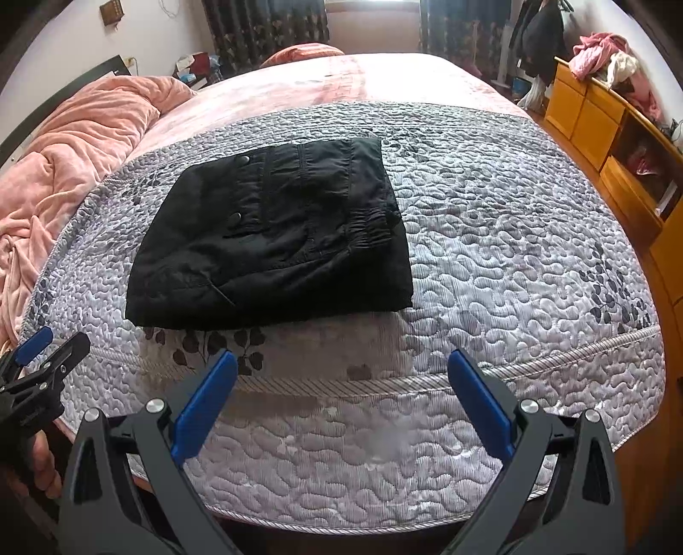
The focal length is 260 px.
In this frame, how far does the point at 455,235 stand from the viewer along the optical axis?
300mm

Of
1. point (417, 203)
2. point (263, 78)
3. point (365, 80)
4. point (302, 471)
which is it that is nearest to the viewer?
point (302, 471)

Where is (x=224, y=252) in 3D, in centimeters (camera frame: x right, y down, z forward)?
(-10.9, -2.7, 22.1)

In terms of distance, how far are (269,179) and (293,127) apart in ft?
1.062

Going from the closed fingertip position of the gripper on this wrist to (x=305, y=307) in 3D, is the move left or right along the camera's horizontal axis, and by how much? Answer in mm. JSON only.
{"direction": "left", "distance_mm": 33}

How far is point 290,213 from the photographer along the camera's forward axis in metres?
0.237

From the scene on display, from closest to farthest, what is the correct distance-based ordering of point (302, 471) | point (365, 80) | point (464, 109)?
point (302, 471) → point (464, 109) → point (365, 80)

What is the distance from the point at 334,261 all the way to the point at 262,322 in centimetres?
9.1

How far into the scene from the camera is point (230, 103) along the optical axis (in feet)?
2.306

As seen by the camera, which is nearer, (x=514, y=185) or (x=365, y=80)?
(x=514, y=185)

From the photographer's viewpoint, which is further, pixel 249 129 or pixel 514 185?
pixel 249 129

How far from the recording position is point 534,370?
21.0 cm

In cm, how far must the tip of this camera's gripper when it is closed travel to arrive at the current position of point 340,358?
11.9

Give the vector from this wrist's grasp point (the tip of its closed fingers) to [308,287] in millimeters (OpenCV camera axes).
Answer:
(-29, -31, 78)

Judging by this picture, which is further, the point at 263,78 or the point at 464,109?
the point at 263,78

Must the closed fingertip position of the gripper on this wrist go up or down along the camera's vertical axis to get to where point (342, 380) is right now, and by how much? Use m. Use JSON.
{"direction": "down", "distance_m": 0.056}

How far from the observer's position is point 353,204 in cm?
23.1

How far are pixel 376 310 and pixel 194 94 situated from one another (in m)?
1.480

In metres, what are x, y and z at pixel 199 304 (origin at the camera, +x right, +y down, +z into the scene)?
(-0.125, 0.020, 0.203)

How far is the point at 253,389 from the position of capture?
0.773 ft

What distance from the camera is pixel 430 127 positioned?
45.2cm

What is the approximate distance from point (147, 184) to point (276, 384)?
56.9 cm

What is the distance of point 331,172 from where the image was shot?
24.4 cm

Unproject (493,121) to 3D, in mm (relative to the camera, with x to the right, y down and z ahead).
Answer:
(370, -394, 476)

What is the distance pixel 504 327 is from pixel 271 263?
0.240 metres

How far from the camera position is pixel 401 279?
0.225 m

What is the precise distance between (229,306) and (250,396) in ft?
0.321
